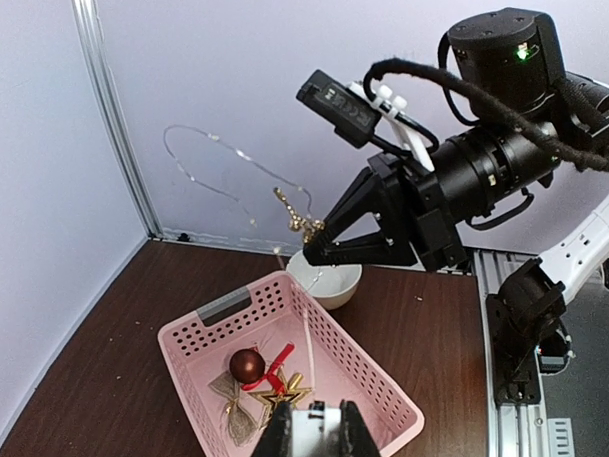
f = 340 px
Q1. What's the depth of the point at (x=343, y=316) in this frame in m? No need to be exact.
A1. 0.51 meters.

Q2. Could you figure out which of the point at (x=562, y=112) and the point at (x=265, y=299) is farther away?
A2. The point at (x=265, y=299).

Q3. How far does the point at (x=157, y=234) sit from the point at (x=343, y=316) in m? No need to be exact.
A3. 0.51 meters.

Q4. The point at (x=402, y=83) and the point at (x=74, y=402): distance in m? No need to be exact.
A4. 0.71 meters.

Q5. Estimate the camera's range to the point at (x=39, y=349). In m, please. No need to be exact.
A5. 0.46 meters.

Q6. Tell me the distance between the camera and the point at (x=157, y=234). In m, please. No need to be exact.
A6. 0.78 meters.

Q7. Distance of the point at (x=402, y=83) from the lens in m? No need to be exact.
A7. 0.45 meters.

